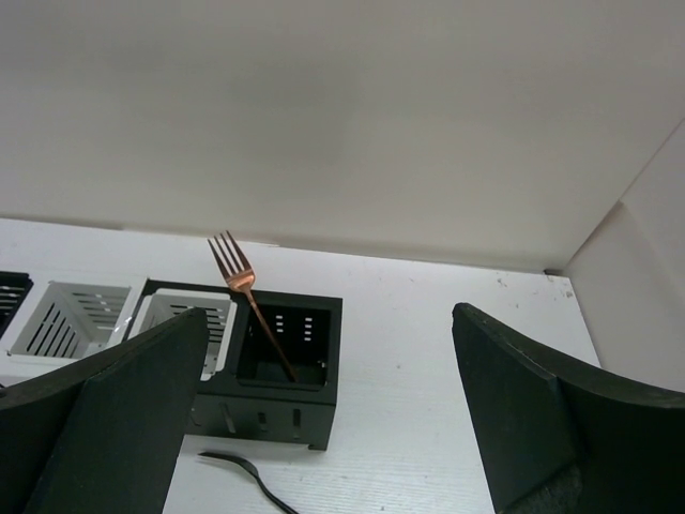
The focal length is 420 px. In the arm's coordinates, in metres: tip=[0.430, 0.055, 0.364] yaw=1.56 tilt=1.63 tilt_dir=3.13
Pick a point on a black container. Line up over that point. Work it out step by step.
Black container: at (15, 284)
Where the gripper would land: below the image
Error right in the image ≈ -0.286 m
Error up in the image ≈ 0.166 m
Image right, in the arm's axes = (cos(yaw), sin(yaw)) = (cos(1.56), sin(1.56)) = (0.011, 1.000)
Image up, in the arm's axes = (-sin(yaw), cos(yaw)) = (-1.000, 0.011)
Move = error right × image right + error up × image up = -0.286 × (0.011, 1.000) + 0.166 × (-1.000, 0.011) = (-0.169, -0.284) m
Target = tip + move = (0.430, 0.055) + (-0.169, -0.284) = (0.261, -0.229) m
Distance to move = √((-0.169)² + (-0.284)²) = 0.330 m
Lined up before moving (within 0.02 m)? 0.330 ≥ 0.02, so no
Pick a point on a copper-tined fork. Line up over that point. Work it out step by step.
Copper-tined fork: at (237, 270)
Where the gripper would land: below the image
Error right in the image ≈ -0.083 m
Error up in the image ≈ 0.189 m
Image right, in the arm's axes = (cos(yaw), sin(yaw)) = (cos(1.56), sin(1.56)) = (0.011, 1.000)
Image up, in the arm's axes = (-sin(yaw), cos(yaw)) = (-1.000, 0.011)
Move = error right × image right + error up × image up = -0.083 × (0.011, 1.000) + 0.189 × (-1.000, 0.011) = (-0.190, -0.081) m
Target = tip + move = (0.430, 0.055) + (-0.190, -0.081) = (0.240, -0.026) m
Distance to move = √((-0.190)² + (-0.081)²) = 0.207 m
Lined up before moving (within 0.02 m)? 0.207 ≥ 0.02, so no
